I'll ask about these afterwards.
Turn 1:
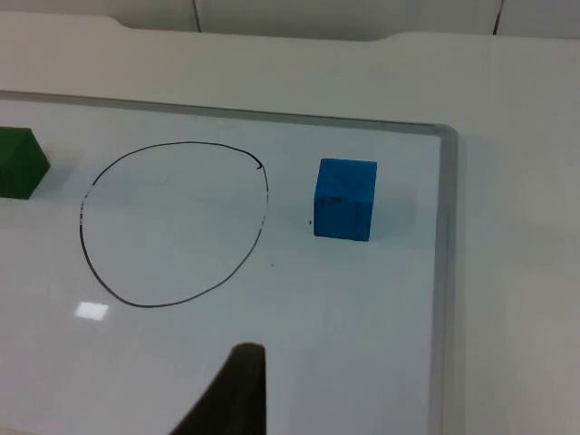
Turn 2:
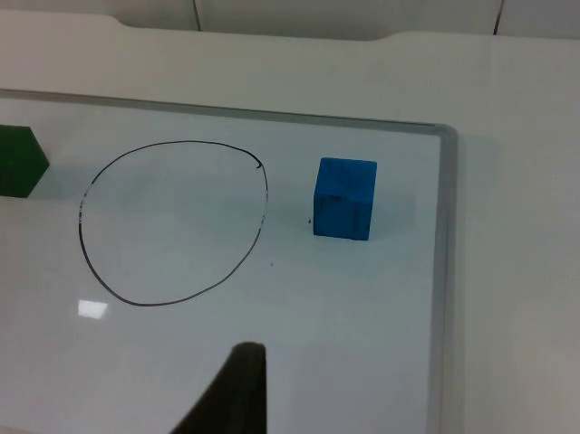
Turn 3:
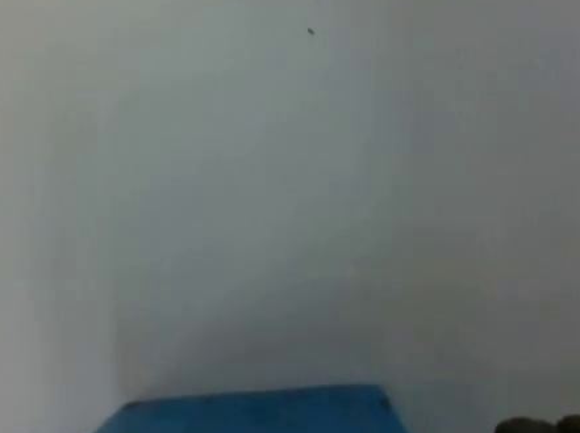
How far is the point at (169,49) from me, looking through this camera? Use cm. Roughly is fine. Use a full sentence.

The distance from the camera to the point at (169,49) is 16 centimeters.

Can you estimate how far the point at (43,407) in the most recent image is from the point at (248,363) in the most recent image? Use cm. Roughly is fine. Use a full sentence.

The segment joining the point at (248,363) in the most recent image and the point at (43,407) in the most recent image has a length of 4 centimeters.

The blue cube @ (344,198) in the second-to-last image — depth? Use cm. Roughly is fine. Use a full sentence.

Along the camera's viewing axis, the blue cube @ (344,198) in the second-to-last image is 44 centimeters out.

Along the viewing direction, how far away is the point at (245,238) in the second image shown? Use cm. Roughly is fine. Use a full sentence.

The image puts the point at (245,238) in the second image shown at a depth of 49 centimeters.

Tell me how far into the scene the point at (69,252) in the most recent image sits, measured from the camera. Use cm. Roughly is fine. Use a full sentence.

Measured from the camera, the point at (69,252) in the most recent image is 16 centimeters away.

